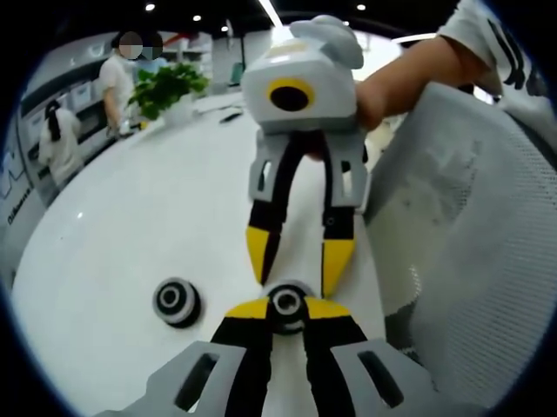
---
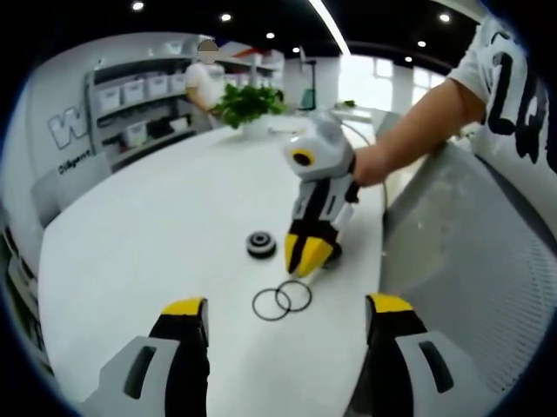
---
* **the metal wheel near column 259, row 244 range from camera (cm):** 25.3
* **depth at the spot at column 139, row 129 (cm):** 154.3
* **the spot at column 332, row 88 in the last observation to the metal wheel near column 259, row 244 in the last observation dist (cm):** 524.6
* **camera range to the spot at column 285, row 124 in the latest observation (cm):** 129.3
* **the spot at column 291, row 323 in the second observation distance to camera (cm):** 17.6
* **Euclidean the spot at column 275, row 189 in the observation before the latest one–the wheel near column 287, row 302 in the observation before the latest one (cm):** 8.8
